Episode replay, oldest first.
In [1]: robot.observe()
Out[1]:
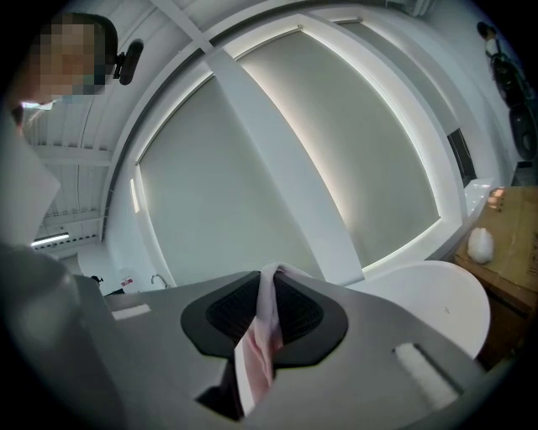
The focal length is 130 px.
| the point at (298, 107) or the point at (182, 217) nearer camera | point at (298, 107) |
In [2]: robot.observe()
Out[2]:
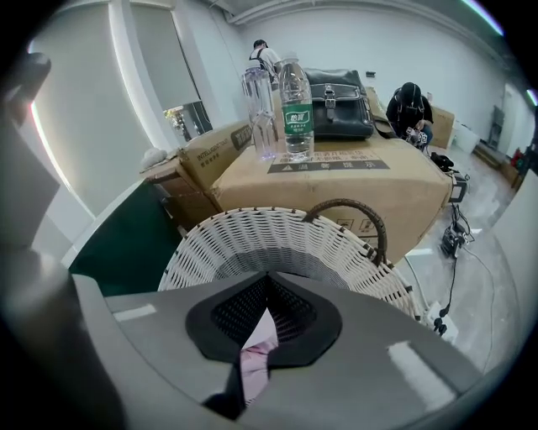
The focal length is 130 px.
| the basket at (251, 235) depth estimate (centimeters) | 30 |
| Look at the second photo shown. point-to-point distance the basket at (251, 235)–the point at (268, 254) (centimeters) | 8 |
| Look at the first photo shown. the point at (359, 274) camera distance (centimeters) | 54 |
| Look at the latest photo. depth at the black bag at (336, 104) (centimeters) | 25 |
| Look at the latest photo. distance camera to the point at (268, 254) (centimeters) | 34 |
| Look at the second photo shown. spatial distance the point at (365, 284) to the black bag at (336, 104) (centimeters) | 41 |
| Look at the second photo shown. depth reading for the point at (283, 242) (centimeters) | 30 |
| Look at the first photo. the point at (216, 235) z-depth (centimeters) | 92 |
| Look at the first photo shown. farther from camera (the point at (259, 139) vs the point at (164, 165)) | point at (164, 165) |
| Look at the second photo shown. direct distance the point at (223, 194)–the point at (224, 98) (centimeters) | 177 |
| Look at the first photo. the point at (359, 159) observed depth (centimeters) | 63 |
